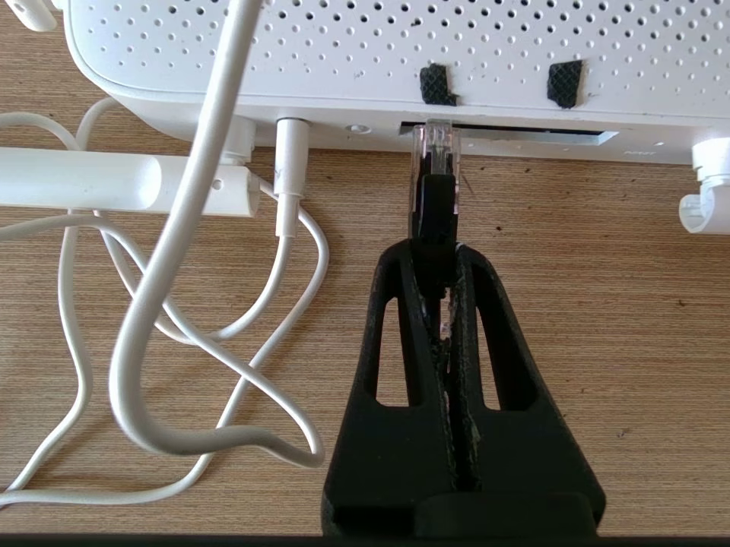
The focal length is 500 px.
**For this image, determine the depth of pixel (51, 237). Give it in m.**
0.165 metres.

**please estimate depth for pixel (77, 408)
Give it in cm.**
14.6 centimetres.

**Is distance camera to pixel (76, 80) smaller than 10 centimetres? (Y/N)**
N.

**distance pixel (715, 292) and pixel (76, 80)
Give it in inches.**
8.8 inches.

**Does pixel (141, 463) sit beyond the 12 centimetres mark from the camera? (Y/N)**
Y.

